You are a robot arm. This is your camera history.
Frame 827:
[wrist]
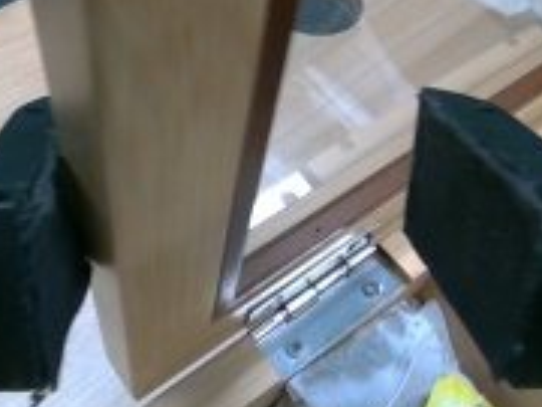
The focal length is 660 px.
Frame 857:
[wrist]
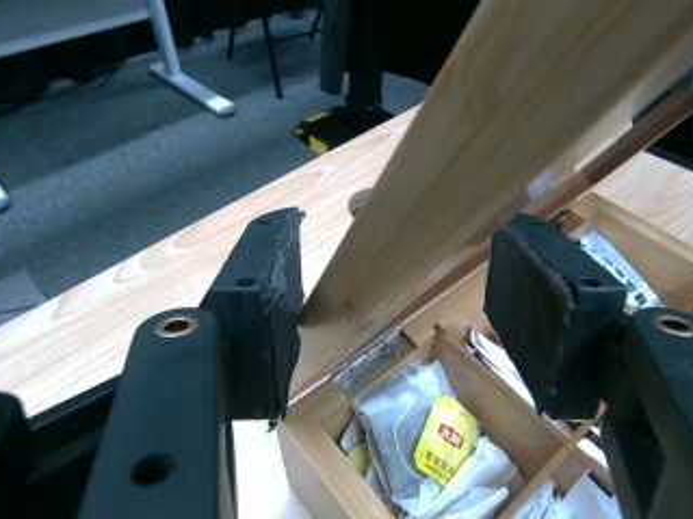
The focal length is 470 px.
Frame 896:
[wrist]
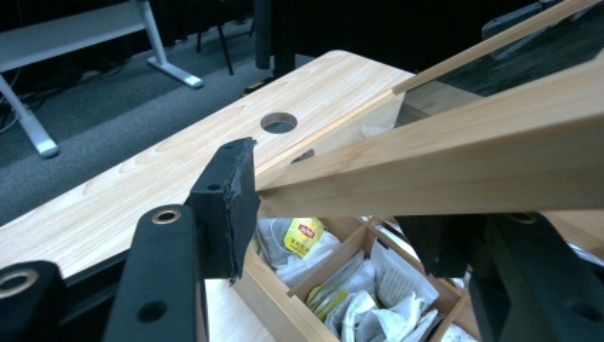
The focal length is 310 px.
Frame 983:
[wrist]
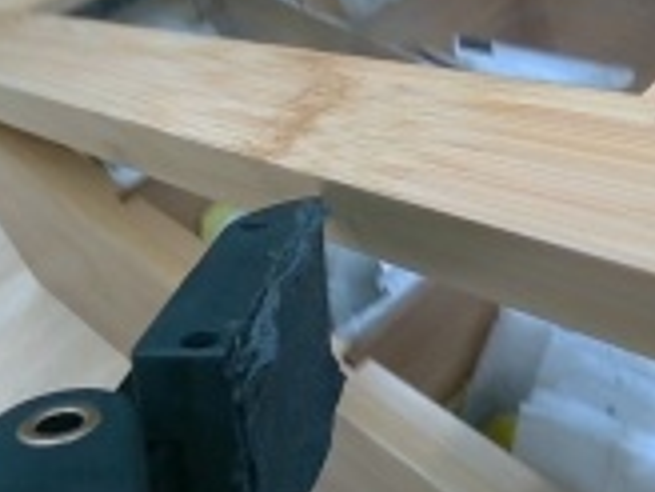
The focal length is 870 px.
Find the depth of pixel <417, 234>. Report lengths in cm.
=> About 10.3 centimetres
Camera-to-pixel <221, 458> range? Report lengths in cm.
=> About 7.7 centimetres
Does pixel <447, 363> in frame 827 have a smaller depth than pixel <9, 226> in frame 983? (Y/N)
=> Y
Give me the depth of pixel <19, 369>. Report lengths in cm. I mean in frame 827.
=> About 8.5 centimetres
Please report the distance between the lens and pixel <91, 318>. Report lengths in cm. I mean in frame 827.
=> About 21.5 centimetres
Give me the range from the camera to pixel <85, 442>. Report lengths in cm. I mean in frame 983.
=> About 7.1 centimetres
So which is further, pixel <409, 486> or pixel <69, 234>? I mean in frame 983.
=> Pixel <69, 234>
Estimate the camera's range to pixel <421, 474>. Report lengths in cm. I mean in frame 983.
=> About 14.0 centimetres
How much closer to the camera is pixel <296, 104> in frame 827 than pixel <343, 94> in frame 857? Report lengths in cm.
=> 157.6 centimetres
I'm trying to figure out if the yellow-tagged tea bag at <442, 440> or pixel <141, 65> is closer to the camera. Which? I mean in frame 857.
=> The yellow-tagged tea bag at <442, 440>
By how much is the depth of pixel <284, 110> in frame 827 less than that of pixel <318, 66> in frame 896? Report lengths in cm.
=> 26.6 centimetres
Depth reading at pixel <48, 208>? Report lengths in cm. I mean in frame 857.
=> About 136.3 centimetres
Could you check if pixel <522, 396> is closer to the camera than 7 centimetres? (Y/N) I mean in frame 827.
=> N
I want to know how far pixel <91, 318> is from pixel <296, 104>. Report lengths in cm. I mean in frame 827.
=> About 12.3 centimetres
